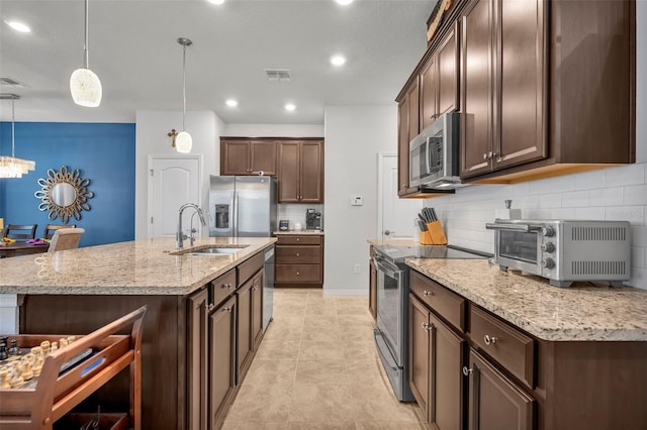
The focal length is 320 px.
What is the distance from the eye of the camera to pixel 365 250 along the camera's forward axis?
4.73 m

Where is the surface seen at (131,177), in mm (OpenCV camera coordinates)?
(-3525, -698, 5898)

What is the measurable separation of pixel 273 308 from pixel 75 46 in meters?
3.48

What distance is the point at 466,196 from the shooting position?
8.47 feet

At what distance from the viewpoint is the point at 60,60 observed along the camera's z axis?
3443 mm

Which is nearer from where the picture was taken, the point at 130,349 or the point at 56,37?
the point at 130,349

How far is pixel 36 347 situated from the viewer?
106cm

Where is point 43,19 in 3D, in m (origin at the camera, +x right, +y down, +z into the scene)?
(-2.38, -1.66, 2.72)

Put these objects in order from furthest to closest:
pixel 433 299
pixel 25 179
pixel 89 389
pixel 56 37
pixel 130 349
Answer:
pixel 25 179
pixel 56 37
pixel 433 299
pixel 130 349
pixel 89 389

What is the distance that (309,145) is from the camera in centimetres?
552

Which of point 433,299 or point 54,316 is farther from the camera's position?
point 433,299

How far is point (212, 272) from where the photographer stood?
146 centimetres

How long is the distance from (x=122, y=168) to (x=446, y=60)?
19.3 ft

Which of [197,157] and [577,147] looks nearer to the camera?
[577,147]

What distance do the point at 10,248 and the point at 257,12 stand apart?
392 cm

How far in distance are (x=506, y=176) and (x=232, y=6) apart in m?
2.38

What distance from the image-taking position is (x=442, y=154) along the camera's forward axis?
2029 mm

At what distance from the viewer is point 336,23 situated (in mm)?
2768

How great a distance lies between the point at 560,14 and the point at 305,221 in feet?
15.7

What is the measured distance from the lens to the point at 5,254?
3865 mm

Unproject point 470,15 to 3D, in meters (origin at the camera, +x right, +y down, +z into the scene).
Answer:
(0.82, -1.11, 1.79)

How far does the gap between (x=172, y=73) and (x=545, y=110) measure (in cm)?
385

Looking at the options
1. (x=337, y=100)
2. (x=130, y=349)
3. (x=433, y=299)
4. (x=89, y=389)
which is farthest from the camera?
(x=337, y=100)
